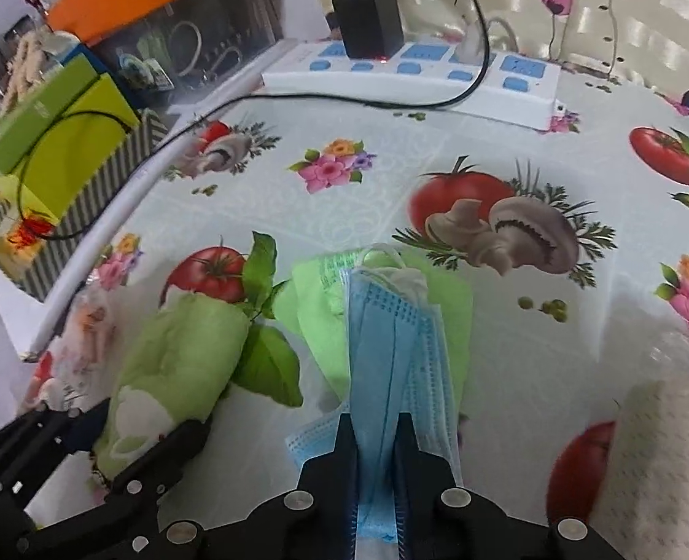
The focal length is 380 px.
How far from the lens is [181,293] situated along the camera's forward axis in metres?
0.18

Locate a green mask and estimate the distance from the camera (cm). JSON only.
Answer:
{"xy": [321, 294], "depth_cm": 16.8}

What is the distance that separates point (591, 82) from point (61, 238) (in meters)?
0.51

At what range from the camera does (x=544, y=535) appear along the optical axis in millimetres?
58

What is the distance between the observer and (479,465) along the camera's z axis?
13.5 centimetres

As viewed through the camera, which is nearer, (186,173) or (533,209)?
(533,209)

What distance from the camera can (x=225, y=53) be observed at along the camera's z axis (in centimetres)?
38.7

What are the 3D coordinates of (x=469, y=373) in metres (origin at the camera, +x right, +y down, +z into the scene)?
(0.055, 0.041, 0.157)

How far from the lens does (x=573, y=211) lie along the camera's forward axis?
7.48 inches

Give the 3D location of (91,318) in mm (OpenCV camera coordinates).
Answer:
(-163, 19, 203)

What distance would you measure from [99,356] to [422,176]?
0.24 m

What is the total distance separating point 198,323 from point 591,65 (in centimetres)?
39.8

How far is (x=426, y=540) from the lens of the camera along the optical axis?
6.0 centimetres

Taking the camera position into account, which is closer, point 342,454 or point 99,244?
point 342,454

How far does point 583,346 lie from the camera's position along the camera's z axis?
0.490ft

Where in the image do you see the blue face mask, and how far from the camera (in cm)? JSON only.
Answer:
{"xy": [398, 343], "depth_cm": 11.1}

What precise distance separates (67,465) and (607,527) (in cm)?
30.0

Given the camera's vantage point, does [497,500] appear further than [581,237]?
No

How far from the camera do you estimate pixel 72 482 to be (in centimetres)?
17.5
